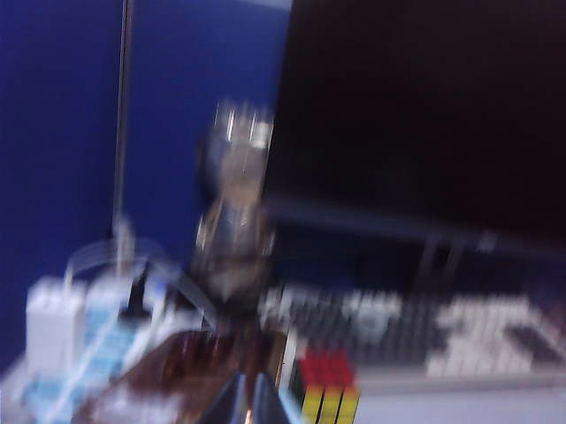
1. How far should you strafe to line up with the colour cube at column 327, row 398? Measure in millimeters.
right: 43 mm
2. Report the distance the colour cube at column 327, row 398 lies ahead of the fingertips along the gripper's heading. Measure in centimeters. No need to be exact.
19 cm
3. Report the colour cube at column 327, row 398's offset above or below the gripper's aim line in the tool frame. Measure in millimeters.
down: 261 mm
